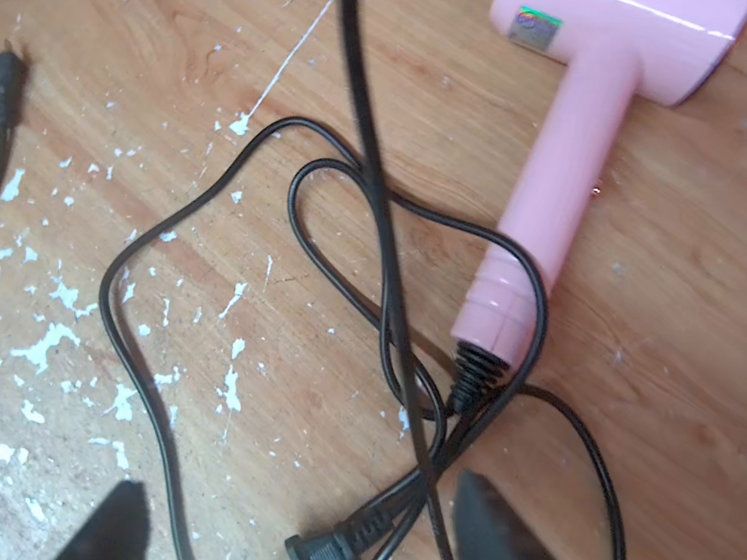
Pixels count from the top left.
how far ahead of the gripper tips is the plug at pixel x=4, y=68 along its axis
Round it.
Approximately 26 cm
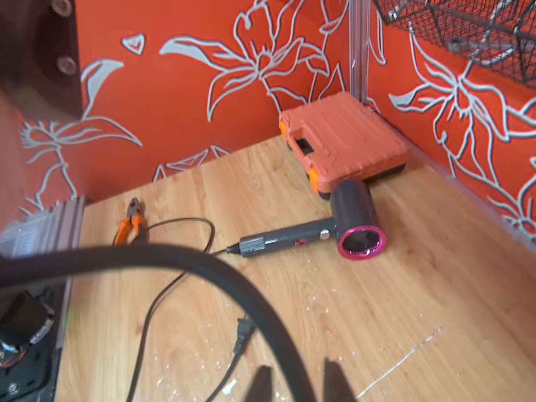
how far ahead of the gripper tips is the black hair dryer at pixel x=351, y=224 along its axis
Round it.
Approximately 33 cm
